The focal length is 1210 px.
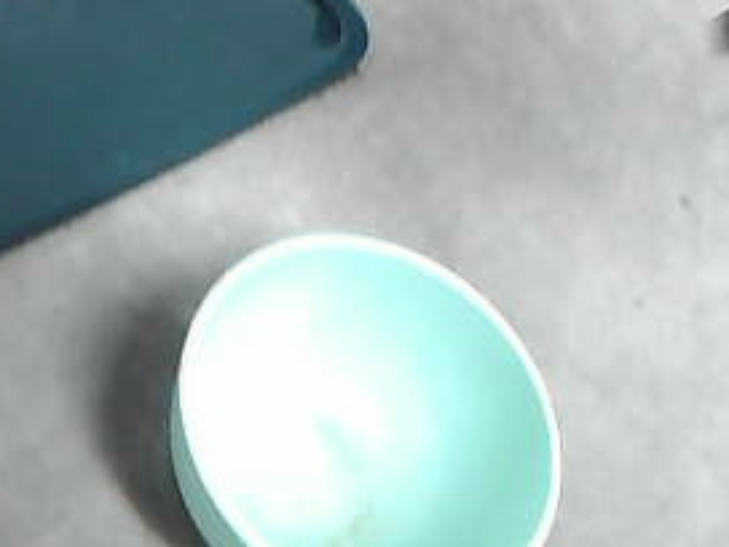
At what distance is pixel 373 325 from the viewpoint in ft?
1.347

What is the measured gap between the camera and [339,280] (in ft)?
1.313

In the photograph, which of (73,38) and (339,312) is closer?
(339,312)

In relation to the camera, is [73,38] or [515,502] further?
[73,38]

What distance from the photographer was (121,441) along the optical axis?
0.373m

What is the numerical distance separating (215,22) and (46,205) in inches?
4.51

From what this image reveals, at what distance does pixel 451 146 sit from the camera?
0.502 metres

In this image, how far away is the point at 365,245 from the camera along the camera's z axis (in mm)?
390

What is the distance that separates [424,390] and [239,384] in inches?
2.41

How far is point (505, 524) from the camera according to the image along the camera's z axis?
1.186 ft

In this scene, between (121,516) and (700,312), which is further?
(700,312)

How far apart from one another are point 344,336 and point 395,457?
45 millimetres

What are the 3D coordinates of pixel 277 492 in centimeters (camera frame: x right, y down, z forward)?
(-2.7, 6.9, 38.5)

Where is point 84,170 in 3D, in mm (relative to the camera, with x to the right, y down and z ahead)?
(-92, -34, 412)

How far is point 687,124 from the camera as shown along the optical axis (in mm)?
583

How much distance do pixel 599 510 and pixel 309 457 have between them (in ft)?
0.375

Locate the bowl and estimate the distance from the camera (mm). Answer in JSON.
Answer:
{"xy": [365, 430], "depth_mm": 411}

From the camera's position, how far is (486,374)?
390mm
